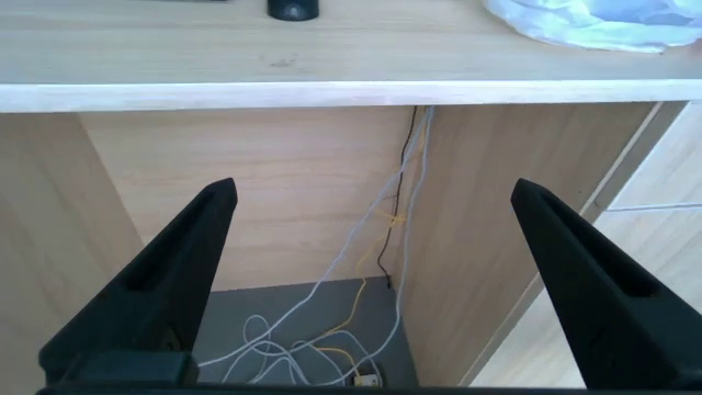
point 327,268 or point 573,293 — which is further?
point 327,268

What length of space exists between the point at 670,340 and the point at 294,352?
3.695 ft

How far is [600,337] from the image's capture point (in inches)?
3.46

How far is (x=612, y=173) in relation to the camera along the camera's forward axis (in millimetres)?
378

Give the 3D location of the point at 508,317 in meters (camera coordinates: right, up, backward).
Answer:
(0.253, -0.182, -0.594)

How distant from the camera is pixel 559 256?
4.16 inches

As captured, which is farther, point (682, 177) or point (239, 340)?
point (239, 340)

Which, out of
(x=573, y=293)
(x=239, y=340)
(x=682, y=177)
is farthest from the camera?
(x=239, y=340)

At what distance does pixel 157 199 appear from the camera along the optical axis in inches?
35.36

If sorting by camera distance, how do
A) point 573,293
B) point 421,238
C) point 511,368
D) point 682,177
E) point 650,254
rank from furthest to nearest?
point 421,238, point 511,368, point 650,254, point 682,177, point 573,293

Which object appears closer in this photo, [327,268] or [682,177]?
[682,177]

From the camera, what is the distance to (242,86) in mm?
222

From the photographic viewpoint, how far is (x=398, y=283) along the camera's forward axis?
1186 mm

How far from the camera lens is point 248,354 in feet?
3.562

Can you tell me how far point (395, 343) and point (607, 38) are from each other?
998mm

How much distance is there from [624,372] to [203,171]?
893 millimetres

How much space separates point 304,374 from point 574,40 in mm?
1030

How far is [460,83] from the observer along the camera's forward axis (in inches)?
9.46

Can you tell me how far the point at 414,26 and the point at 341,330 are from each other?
0.977 m

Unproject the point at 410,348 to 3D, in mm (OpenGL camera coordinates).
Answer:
(178, -433, -1110)

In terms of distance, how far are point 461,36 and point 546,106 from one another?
0.224 metres

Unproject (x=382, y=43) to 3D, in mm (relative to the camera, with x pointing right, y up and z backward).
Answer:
(25, 132, -296)

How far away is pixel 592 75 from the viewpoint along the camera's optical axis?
10.48 inches
